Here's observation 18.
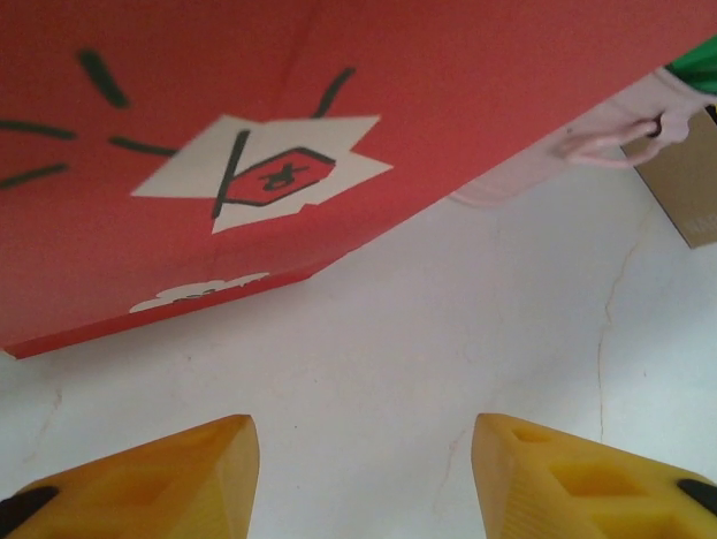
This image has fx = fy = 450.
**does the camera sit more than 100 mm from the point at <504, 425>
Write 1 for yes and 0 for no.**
0

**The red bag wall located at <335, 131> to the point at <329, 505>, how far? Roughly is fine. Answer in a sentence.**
The distance separating the red bag wall located at <335, 131> and the point at <329, 505> is roughly 173 mm.

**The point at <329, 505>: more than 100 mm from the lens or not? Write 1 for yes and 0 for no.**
1

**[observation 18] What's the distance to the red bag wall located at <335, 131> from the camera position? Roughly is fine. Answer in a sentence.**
The red bag wall located at <335, 131> sits 51 mm from the camera.

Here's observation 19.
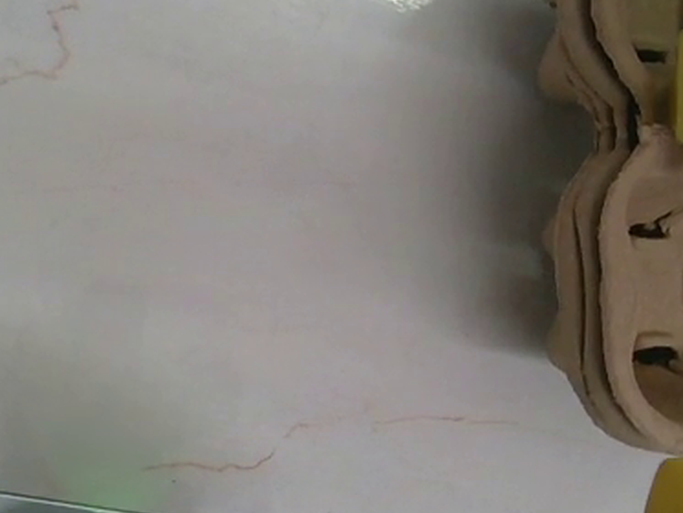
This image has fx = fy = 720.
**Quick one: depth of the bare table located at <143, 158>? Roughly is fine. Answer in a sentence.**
The range from the camera to the bare table located at <143, 158> is 266 mm.

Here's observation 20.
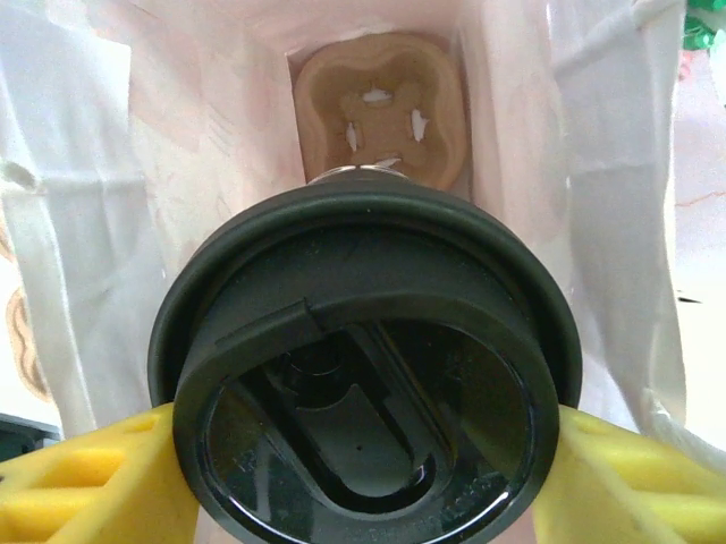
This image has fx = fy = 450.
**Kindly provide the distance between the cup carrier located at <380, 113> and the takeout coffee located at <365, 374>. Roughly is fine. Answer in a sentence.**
Measured point to point, the cup carrier located at <380, 113> and the takeout coffee located at <365, 374> are 285 mm apart.

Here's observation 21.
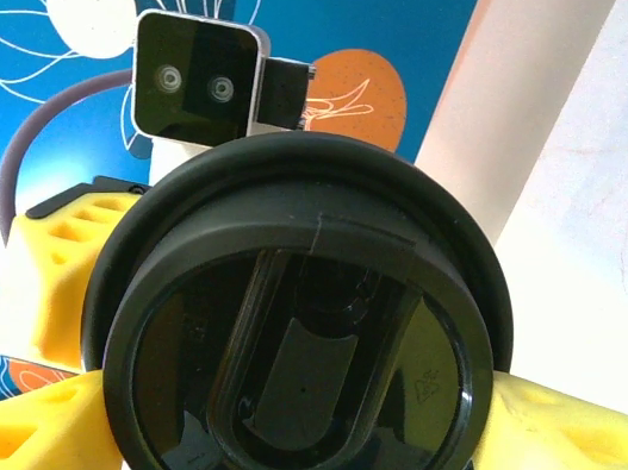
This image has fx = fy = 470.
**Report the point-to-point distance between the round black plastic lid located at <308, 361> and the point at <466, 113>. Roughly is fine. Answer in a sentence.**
A string stretched from the round black plastic lid located at <308, 361> to the point at <466, 113> would measure 597 mm.

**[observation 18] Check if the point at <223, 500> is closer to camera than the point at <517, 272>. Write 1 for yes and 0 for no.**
1

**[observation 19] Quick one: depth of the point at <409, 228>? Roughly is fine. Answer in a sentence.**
The distance between the lens and the point at <409, 228> is 298 mm.

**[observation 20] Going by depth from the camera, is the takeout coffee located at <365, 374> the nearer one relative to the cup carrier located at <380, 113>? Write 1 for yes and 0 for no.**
1

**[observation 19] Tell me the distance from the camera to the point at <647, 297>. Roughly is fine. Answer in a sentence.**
From where the picture was taken, the point at <647, 297> is about 284 mm away.

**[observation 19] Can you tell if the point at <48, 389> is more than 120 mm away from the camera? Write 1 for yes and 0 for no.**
1

